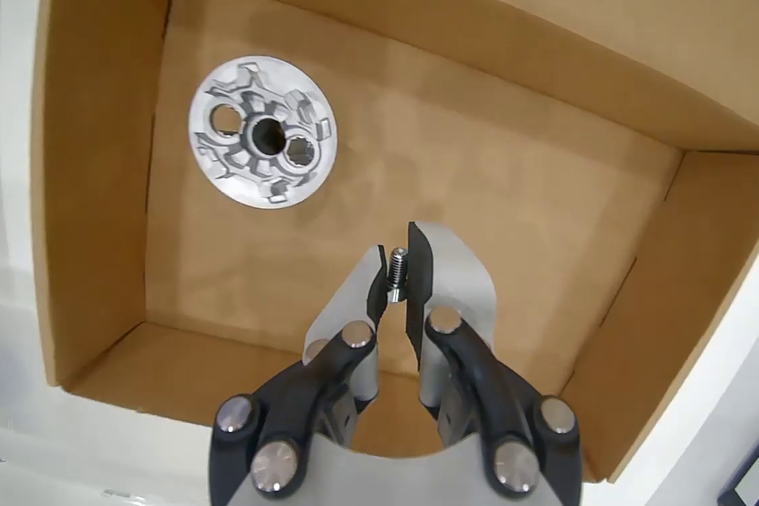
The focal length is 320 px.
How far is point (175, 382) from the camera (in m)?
0.172
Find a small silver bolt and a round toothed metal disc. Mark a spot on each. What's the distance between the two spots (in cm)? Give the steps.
Small silver bolt: at (397, 274), depth ≈ 12.1 cm
Round toothed metal disc: at (263, 132), depth ≈ 12.5 cm
Gap in the image plane ≈ 7.6 cm
Depth gap = 12.5 - 12.1 = 0.4 cm
Straight-line distance = sqrt(gap in the image plane^2 + depth gap^2) = sqrt(7.6^2 + 0.4^2) = 7.6 cm
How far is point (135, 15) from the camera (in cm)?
13.4
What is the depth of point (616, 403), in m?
0.202
